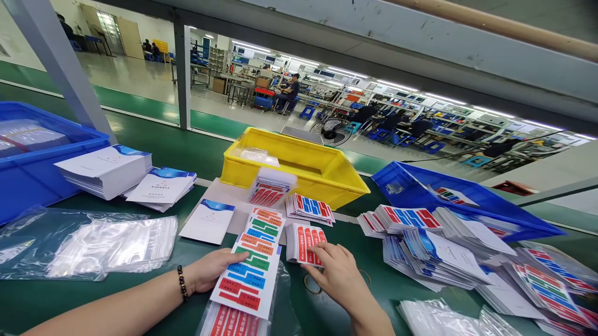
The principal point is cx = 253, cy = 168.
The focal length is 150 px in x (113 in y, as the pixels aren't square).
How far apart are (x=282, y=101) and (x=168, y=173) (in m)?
5.375

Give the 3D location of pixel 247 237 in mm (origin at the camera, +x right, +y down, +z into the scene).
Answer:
(-12, 197, 318)

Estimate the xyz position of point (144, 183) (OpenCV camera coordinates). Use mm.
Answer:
(-274, 49, 373)

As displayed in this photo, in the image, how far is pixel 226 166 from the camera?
1.577ft

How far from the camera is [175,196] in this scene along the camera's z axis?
36.5 centimetres

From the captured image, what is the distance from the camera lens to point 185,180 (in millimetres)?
411

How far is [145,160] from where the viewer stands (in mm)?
388

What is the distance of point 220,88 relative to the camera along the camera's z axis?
4.740 m

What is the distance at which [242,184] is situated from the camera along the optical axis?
540 millimetres

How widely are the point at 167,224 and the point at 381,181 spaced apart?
1.019 metres

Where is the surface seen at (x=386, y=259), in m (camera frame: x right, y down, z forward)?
(0.392, 0.352, 0.432)

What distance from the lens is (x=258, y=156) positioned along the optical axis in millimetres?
697

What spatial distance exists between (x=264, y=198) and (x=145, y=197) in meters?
0.306

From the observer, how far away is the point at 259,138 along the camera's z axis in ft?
2.363

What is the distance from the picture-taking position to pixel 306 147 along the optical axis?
2.296ft

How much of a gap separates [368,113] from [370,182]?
5.035m

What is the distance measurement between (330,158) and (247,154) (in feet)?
1.336

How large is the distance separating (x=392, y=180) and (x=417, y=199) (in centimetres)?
16.9

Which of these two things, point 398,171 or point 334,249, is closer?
point 334,249
